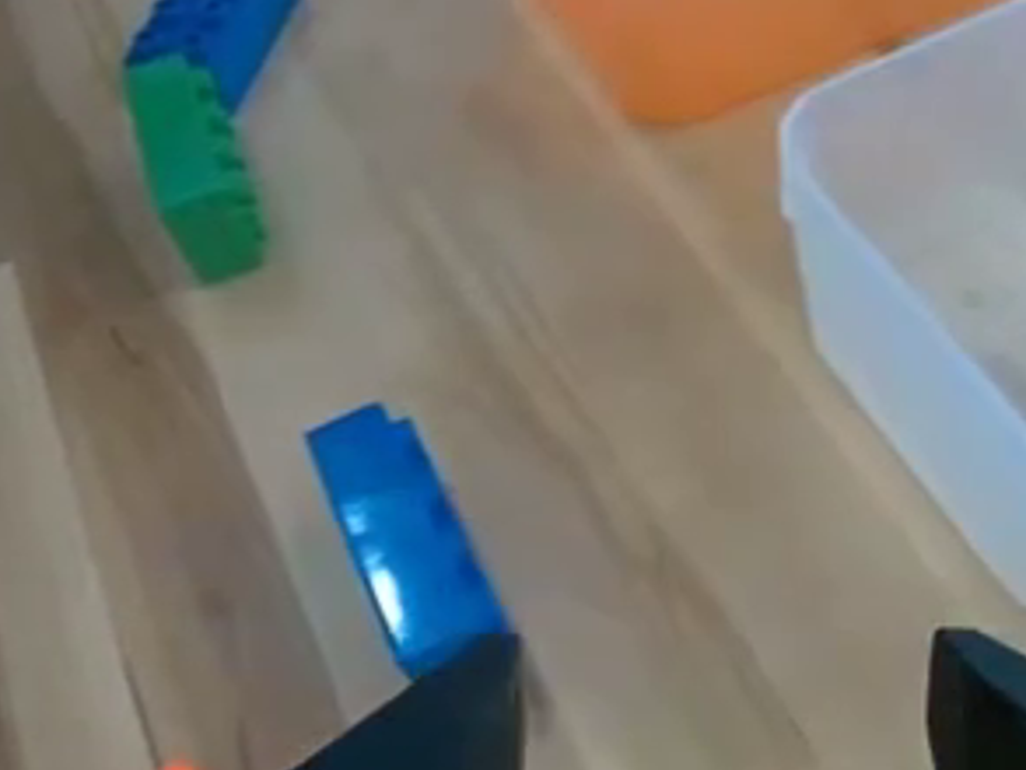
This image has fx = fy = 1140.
A puck slides from the green studded plastic brick near (x=187, y=145) horizontally toward the right border of the image. Will it go over the image's central vertical line?
Answer:
Yes.
Someone facing the camera is told to glance toward the green studded plastic brick near (x=187, y=145). With 12 o'clock straight ahead, should they glance nearer 9 o'clock or 3 o'clock?
Answer:
3 o'clock.
